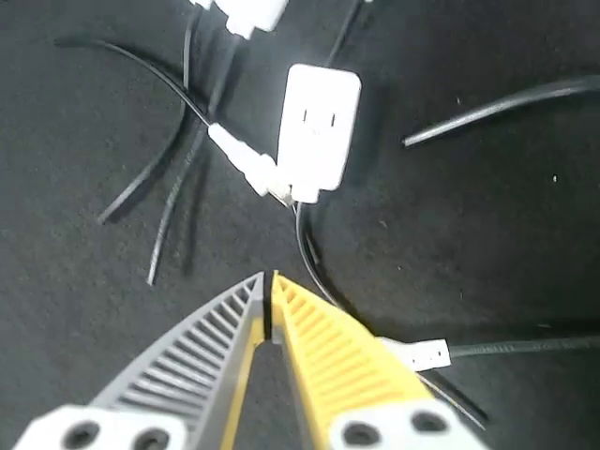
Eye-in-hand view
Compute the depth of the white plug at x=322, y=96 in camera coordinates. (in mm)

175

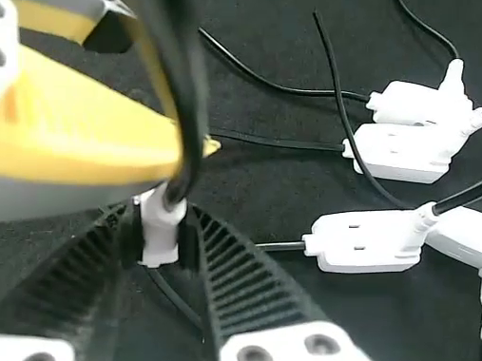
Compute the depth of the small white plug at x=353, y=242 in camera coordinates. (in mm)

227

